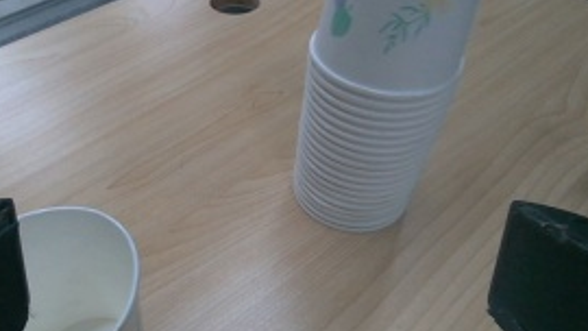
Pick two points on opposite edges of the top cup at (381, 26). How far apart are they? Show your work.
True size ≈ 6.3 cm
Endpoints: (319, 26), (471, 26)
Size in the image = 471 - 319 = 152 px
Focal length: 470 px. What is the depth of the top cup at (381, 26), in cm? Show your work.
Distance = focal length · true size / size in the image = 470 · 6.3 / 152 = 19.5 cm
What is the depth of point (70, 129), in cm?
34.4
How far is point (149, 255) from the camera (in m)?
0.272
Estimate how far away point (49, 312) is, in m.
0.233
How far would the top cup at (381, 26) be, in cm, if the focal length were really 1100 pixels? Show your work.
Distance = focal length · true size / size in the image = 1100 · 6.3 / 152 = 45.6 cm
